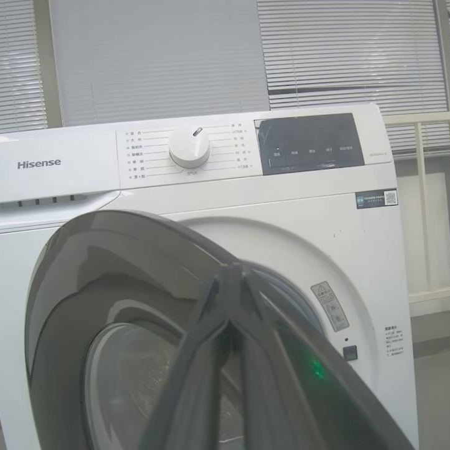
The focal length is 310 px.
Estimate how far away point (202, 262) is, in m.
0.186
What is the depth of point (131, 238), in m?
0.204
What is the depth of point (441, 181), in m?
1.332
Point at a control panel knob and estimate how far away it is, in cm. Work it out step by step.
Pixel: (190, 150)
Edge pixels: (189, 126), (189, 167)
Size in pixels = 167 - 126 = 41 px
Actual size ~ 5.5 cm
Depth = focal length * actual size / size in pixels = 310 * 5.5 / 41 = 41.6 cm
